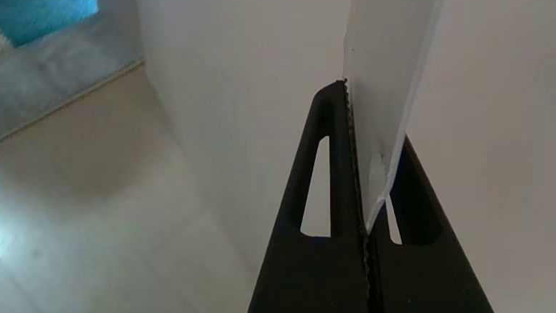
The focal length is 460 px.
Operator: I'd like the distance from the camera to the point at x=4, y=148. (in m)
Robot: It's 1.101 m away.
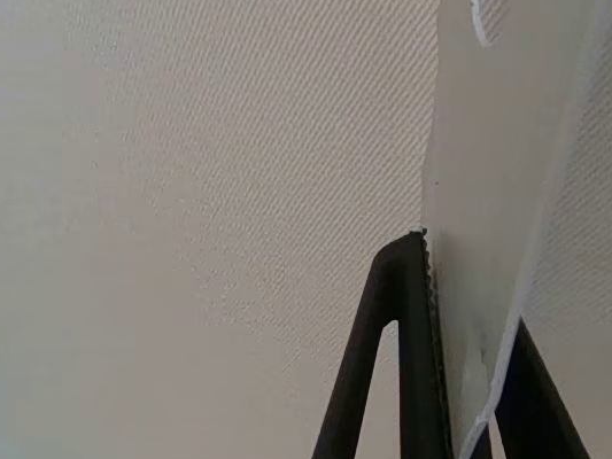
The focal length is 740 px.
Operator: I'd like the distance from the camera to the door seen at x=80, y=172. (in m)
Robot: It's 0.277 m away.
